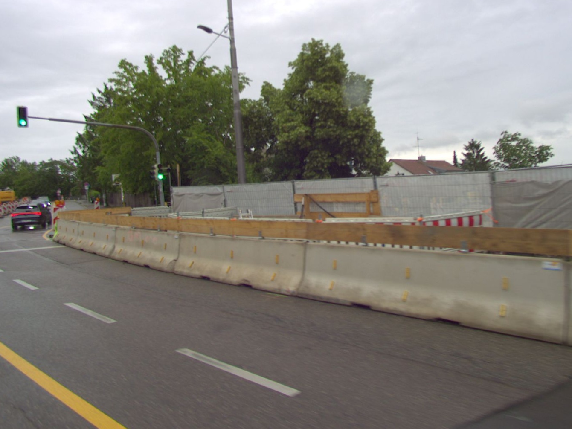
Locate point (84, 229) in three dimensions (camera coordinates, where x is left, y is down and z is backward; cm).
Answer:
(652, 46, -1373)

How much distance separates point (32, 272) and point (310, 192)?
28.7 feet

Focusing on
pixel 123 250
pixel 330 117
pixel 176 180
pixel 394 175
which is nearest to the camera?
pixel 123 250

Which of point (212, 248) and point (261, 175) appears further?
point (261, 175)

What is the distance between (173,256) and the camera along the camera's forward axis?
30.0 feet

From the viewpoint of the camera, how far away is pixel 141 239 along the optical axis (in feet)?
34.2

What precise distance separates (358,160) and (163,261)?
10496mm

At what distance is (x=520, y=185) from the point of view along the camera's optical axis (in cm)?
975

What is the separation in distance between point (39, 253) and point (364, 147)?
11.5m

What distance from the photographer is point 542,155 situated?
1322 inches

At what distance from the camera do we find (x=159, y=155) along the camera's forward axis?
2838cm

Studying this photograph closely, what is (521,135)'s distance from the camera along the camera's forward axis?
3524 cm

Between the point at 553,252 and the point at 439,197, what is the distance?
22.9ft

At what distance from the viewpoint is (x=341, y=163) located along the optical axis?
16751 millimetres

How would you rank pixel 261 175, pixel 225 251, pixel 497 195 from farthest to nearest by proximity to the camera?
pixel 261 175 → pixel 497 195 → pixel 225 251

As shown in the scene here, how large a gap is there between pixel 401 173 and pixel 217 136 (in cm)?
1680

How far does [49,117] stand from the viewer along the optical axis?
20976mm

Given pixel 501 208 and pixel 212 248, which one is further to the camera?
pixel 501 208

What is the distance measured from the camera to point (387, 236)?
5820 millimetres

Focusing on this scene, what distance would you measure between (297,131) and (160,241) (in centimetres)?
789

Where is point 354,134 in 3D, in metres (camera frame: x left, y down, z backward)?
(-2.57, -2.92, -15.85)

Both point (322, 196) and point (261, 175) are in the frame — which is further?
point (261, 175)

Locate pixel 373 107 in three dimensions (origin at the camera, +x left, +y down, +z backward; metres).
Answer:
(-3.26, -3.90, -15.80)
